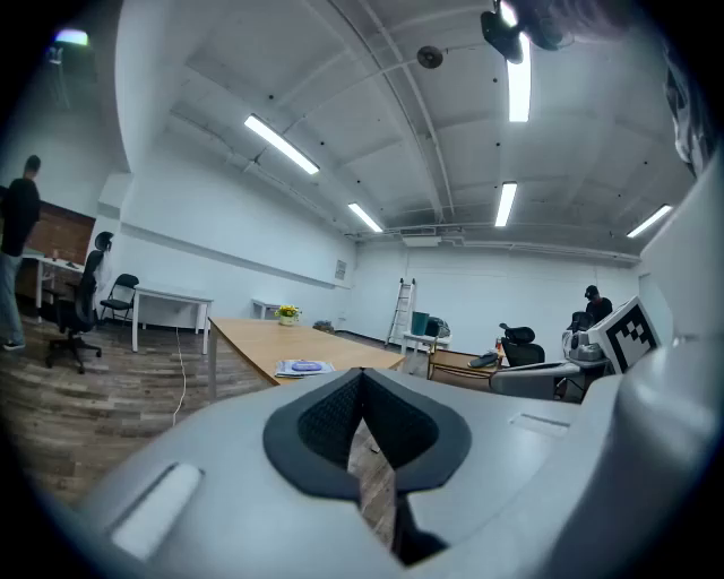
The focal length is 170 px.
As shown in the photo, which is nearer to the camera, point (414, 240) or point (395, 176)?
point (395, 176)

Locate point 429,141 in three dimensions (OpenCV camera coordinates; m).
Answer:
(1.026, -2.165, 2.018)

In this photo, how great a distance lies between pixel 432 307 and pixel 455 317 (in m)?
0.617

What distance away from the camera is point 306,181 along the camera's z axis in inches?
122.41

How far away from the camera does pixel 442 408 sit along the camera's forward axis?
57mm

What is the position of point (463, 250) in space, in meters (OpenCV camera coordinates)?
(2.693, -0.917, 4.065)

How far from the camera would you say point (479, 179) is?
2.477 m

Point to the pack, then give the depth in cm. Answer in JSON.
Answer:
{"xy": [301, 365], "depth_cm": 56.1}

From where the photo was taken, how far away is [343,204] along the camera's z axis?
152.10 inches

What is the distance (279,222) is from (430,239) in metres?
3.521

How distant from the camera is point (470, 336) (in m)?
3.553

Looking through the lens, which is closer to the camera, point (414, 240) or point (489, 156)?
point (489, 156)

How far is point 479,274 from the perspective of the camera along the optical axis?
3749 millimetres

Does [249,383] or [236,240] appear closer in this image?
[249,383]

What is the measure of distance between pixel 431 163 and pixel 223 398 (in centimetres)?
414.2

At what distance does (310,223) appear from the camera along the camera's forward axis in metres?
4.005

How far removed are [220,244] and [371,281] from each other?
3.958 m

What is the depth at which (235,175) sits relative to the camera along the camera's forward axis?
2384 millimetres
